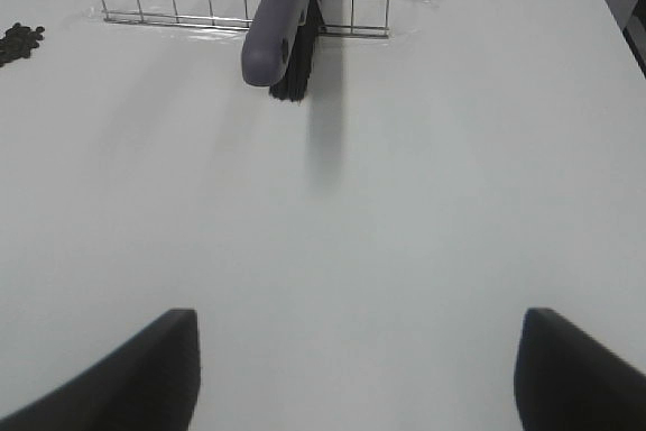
How far forward along the gripper's pointing direction does the brush near (277, 52) sit relative to the gripper's fingertips, in mm? Roughly is fine. Number only.
=> 272
How much left-right adjustment before the fingers are lined up with the brush near (277, 52), in mm? Roughly is fine. Number only. Count right as positive.
=> -47
camera image wise should i go up or down to be aiming at the brush near (277, 52)
=> up
